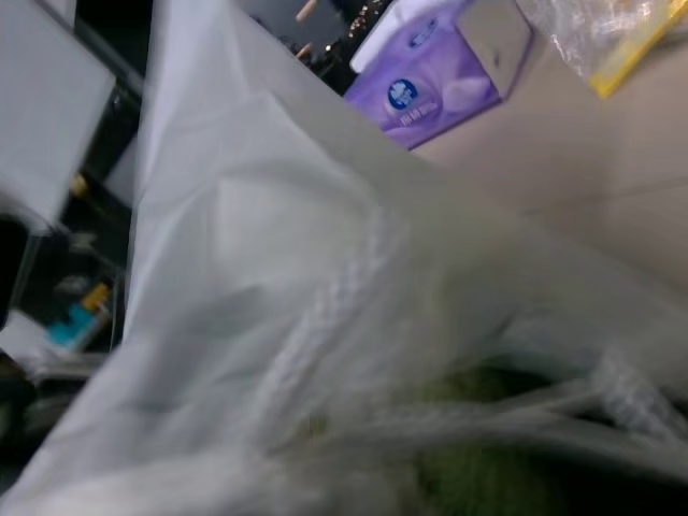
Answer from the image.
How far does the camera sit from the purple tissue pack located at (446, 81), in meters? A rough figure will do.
0.28 m
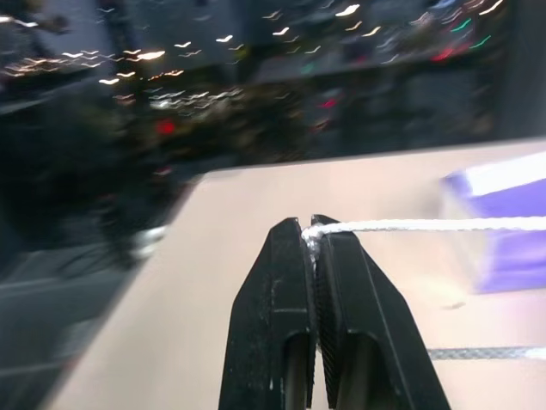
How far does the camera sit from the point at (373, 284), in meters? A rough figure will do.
0.07 m
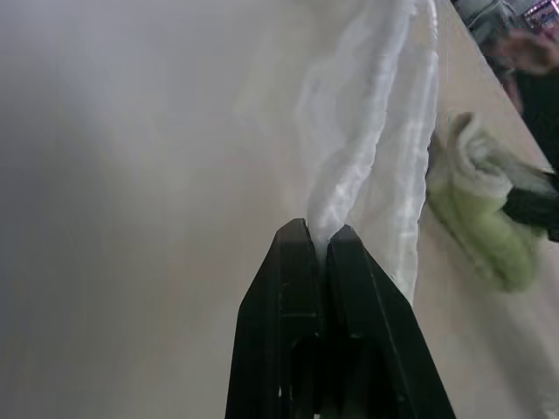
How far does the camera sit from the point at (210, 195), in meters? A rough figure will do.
0.15 m
